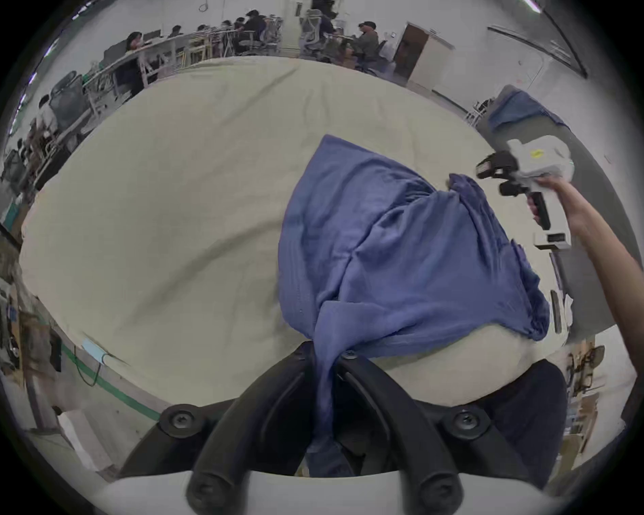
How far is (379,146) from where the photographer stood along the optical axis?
34.9 cm

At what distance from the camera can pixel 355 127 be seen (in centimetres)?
36.2

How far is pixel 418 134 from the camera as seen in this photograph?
17.20 inches

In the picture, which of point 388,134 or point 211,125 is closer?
point 211,125

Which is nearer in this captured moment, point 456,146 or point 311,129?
point 311,129

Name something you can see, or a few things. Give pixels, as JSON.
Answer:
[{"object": "shirt", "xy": [401, 261]}]

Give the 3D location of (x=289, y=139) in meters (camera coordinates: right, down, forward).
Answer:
(-0.058, -0.211, 0.300)

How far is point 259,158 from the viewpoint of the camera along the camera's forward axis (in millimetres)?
269

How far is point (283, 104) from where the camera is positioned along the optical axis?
0.36 metres

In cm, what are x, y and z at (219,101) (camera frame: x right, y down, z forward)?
(-25.5, -38.8, 33.2)

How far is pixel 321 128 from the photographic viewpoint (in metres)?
0.33

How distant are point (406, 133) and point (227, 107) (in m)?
0.45

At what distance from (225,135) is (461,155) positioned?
2.224 feet

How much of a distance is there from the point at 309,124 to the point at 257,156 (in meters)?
0.15

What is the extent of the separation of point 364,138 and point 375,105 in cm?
27.6

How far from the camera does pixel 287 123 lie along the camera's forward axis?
1.052ft

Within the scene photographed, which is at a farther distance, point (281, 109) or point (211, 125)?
point (281, 109)

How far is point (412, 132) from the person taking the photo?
429 millimetres
